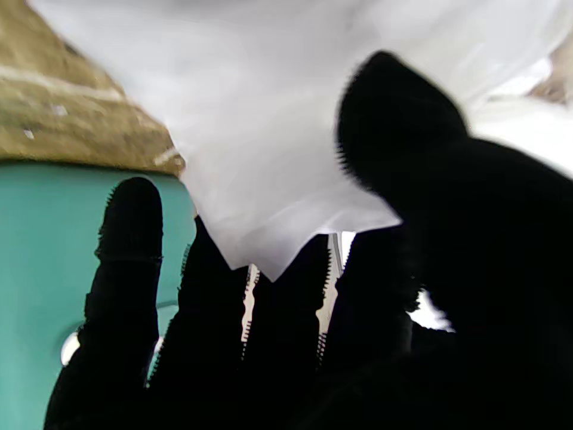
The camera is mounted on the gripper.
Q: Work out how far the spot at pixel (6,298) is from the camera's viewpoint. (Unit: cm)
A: 15.7 centimeters
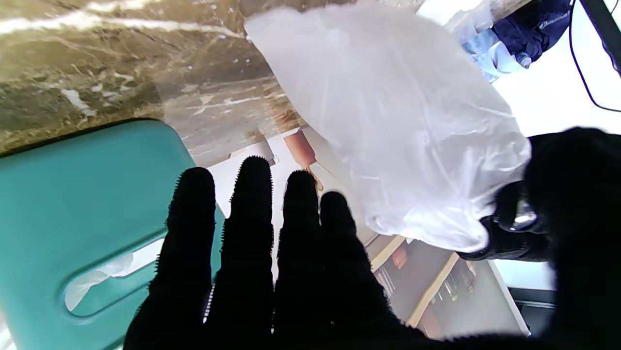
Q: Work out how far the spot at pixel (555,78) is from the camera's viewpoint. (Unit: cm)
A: 97.2 centimeters
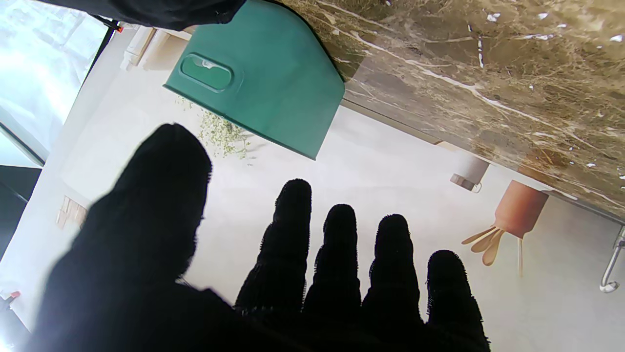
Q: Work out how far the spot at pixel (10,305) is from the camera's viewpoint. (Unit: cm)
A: 90.9 centimeters
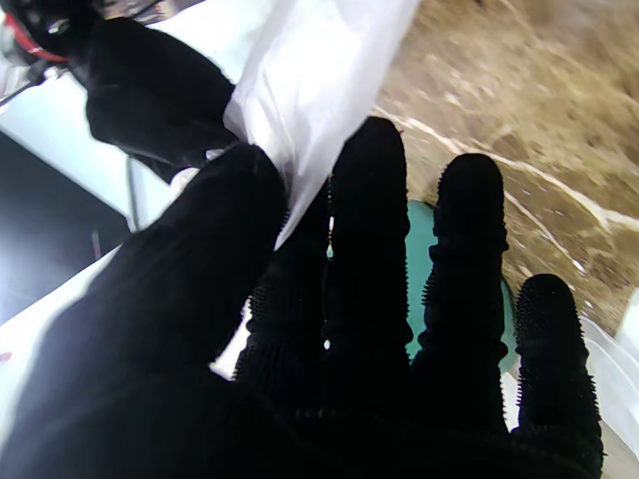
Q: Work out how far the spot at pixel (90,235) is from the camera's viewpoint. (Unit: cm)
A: 299.5 centimeters
